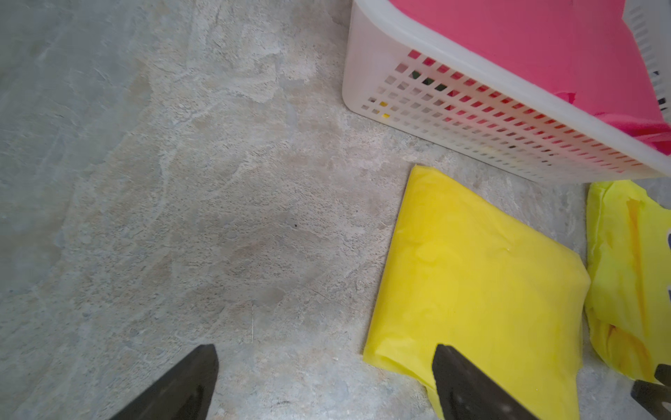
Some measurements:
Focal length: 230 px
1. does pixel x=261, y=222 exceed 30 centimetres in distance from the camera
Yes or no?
No.
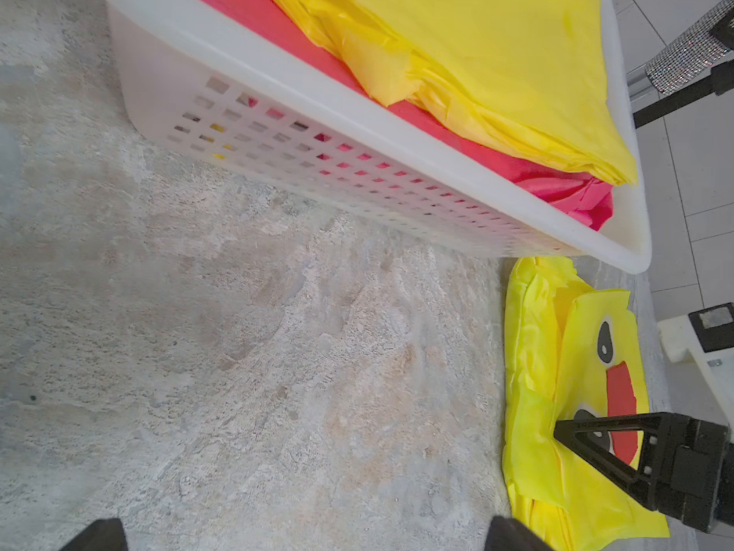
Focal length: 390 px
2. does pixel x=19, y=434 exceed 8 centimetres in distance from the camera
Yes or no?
Yes.
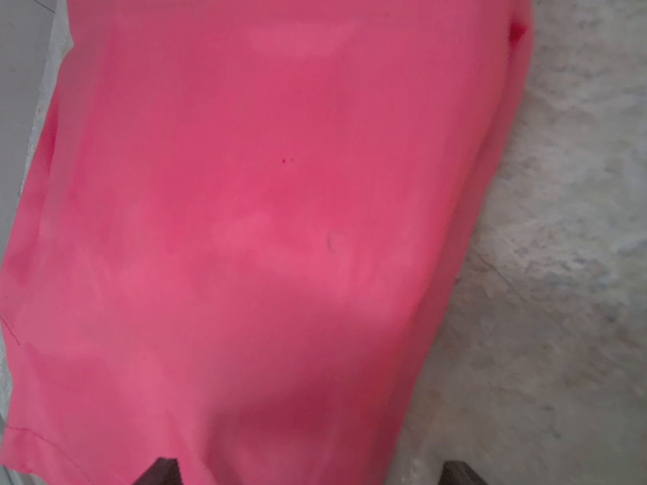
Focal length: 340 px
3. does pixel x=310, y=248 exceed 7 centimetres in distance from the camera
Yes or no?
Yes.
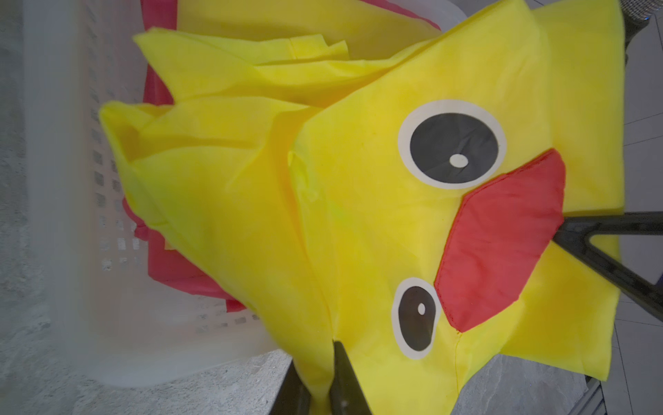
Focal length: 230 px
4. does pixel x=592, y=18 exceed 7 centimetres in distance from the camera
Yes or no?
Yes.
